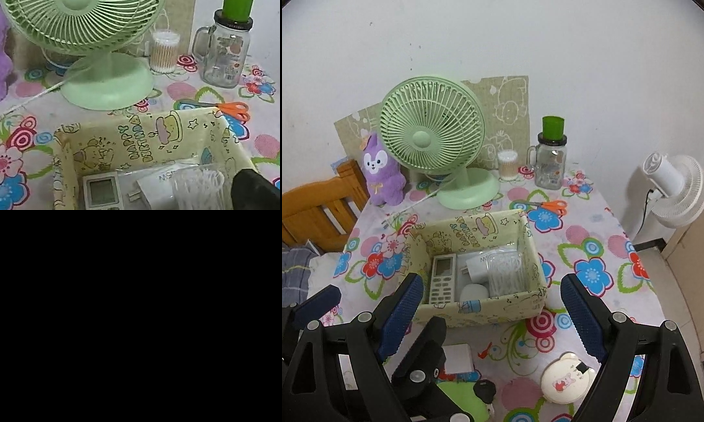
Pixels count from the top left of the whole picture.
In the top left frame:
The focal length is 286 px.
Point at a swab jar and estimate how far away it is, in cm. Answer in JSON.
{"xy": [166, 49], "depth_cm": 52.6}
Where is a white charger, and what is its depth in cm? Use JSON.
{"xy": [159, 191], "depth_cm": 32.8}
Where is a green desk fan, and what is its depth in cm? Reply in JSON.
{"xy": [84, 7], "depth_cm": 30.5}
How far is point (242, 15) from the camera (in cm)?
43.3
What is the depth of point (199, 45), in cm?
52.7
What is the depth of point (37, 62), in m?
0.568
